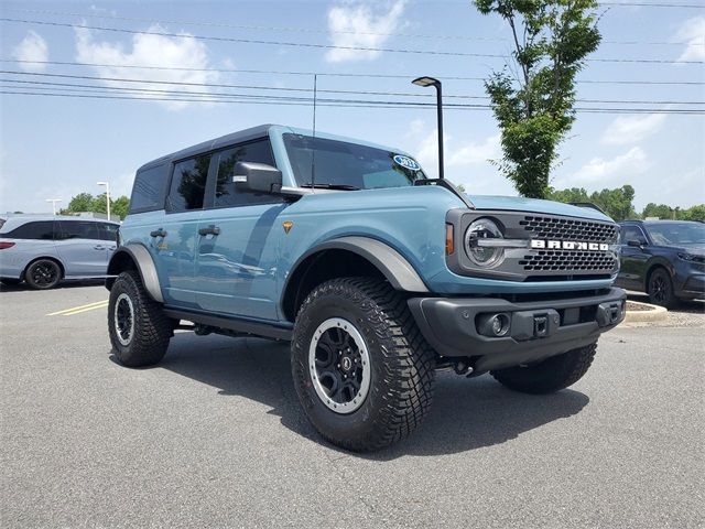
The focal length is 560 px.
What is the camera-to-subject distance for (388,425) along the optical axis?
9.57ft

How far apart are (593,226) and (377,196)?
4.45ft

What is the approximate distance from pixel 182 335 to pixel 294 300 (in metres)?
4.15

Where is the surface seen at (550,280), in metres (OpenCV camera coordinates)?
(1.10, 0.09, 3.14)

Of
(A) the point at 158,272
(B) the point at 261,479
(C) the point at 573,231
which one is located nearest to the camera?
(B) the point at 261,479

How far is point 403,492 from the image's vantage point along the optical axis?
2637mm

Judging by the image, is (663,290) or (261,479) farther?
(663,290)

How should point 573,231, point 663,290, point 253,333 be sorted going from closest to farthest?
point 573,231 < point 253,333 < point 663,290

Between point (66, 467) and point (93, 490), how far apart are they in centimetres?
39

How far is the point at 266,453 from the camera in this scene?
123 inches

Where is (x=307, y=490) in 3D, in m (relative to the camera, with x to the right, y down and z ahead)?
(-0.21, 1.07, 2.65)

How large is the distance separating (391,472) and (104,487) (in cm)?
140

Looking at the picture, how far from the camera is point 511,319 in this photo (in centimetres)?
283

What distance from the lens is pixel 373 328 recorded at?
297cm

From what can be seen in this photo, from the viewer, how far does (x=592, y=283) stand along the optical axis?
344 centimetres

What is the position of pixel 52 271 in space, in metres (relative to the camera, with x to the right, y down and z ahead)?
(-7.45, 0.18, 13.93)

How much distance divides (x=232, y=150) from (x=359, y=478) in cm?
281

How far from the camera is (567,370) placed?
4.01 metres

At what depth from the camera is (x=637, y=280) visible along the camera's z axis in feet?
33.2

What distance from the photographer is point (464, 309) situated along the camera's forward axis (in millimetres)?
2727

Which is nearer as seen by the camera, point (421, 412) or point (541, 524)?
point (541, 524)

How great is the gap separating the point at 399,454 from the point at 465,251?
47.1 inches

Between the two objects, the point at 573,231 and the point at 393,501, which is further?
the point at 573,231
